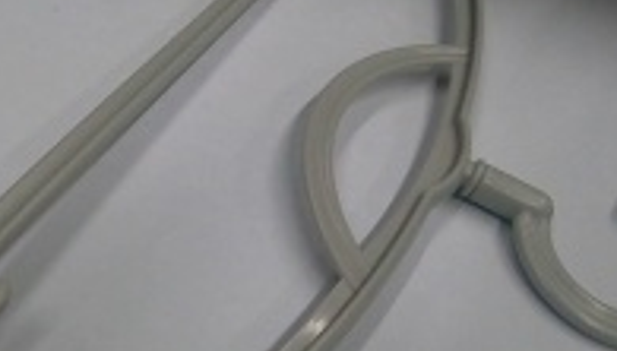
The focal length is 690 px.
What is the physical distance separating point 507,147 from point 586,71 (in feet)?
0.230

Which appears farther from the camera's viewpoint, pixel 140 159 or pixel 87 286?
pixel 140 159

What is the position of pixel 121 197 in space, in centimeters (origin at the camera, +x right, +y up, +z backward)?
(-5.7, -0.7, -20.3)

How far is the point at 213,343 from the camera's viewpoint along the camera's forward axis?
17.9 cm

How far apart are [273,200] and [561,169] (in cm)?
11.0

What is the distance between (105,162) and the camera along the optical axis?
0.210 metres

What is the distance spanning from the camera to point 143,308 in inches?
7.13

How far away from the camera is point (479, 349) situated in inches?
7.81

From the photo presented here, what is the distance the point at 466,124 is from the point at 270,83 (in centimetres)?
7.3

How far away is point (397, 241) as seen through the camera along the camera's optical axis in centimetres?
21.5

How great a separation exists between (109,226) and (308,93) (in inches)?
3.65

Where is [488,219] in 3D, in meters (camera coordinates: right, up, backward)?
(0.059, -0.015, -0.232)

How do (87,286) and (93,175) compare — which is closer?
(87,286)

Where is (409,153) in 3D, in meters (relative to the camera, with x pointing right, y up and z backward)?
(0.035, 0.008, -0.244)

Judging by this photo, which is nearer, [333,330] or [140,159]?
[333,330]

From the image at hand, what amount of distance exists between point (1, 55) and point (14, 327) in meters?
0.106

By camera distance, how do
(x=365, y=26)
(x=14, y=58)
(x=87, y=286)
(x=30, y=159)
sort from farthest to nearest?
1. (x=365, y=26)
2. (x=14, y=58)
3. (x=30, y=159)
4. (x=87, y=286)

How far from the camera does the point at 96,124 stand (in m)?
0.219

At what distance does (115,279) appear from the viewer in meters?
0.184

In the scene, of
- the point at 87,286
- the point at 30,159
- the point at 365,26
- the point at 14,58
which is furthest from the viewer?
the point at 365,26

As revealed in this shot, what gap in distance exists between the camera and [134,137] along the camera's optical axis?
0.719ft

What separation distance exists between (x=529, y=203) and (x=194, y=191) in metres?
0.110

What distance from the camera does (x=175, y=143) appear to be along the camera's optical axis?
0.222m
